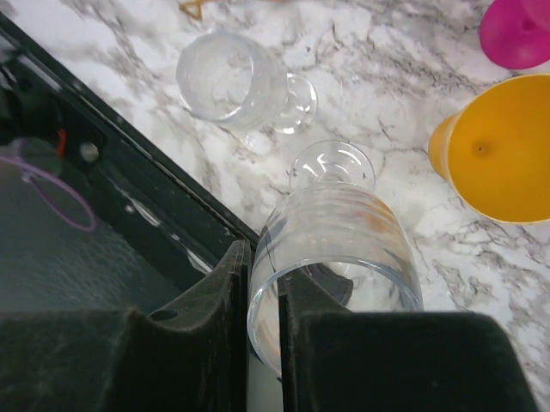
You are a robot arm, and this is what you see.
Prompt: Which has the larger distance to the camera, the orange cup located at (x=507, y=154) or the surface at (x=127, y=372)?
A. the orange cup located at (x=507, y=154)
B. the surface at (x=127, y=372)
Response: A

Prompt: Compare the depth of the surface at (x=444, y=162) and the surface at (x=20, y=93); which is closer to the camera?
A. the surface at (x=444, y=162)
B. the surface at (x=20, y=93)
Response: A

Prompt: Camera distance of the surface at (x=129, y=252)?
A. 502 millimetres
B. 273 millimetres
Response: A

